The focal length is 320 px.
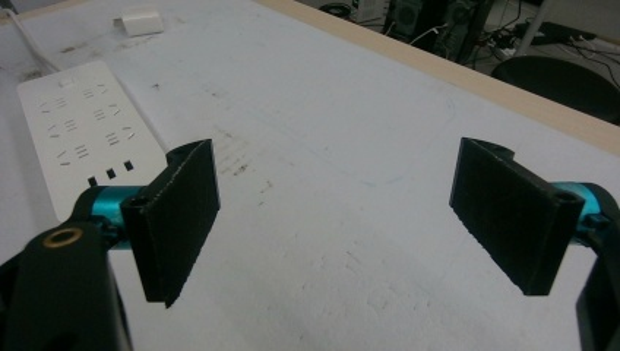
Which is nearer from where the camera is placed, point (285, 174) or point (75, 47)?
point (285, 174)

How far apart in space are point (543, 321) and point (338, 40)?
1.304 feet

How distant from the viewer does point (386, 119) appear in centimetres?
34.2

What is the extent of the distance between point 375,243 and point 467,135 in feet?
0.546

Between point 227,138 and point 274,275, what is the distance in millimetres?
155

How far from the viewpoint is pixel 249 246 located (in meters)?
0.243

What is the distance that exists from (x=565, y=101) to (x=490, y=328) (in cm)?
78.5

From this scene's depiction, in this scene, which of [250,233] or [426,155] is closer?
[250,233]

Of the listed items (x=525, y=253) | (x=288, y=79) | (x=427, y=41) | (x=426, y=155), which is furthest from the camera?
(x=427, y=41)

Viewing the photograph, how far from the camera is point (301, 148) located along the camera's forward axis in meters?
0.312

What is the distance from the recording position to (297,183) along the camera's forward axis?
28.4 centimetres

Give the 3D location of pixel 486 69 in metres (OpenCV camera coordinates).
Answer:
(0.893, -0.534, 1.597)

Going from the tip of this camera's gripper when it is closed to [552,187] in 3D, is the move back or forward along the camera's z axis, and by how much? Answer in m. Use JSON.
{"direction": "back", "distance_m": 0.038}

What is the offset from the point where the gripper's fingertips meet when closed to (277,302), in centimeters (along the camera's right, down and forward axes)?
(-3.1, 8.0, 10.4)

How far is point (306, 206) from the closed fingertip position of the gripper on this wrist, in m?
0.157

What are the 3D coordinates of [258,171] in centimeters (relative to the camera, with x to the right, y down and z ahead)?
(-4.7, -0.3, 29.2)

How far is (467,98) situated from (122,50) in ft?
1.483

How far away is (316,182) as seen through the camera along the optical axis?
0.285m

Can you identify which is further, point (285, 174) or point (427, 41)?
point (427, 41)

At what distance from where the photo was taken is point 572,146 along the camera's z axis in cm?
31.6

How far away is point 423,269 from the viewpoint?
23.2 centimetres

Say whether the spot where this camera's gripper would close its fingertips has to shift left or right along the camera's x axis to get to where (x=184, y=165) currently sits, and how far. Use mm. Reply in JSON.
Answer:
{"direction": "left", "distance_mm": 43}

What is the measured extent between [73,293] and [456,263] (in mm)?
240

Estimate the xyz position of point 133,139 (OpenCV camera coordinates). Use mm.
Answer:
(-154, -31, 277)

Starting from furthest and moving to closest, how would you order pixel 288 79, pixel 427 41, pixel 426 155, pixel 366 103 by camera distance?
pixel 427 41, pixel 288 79, pixel 366 103, pixel 426 155

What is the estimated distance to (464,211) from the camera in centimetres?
10.4

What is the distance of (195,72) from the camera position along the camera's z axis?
399mm
